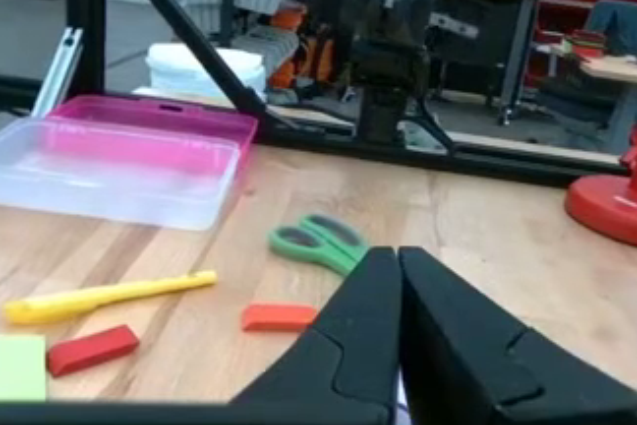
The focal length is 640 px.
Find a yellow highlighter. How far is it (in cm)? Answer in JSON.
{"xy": [50, 307], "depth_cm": 38.8}
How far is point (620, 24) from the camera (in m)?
3.427
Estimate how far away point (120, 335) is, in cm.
37.4
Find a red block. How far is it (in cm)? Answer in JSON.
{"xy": [77, 355], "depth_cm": 35.2}
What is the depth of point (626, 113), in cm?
271.3
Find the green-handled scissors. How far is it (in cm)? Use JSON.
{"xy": [321, 241], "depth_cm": 51.7}
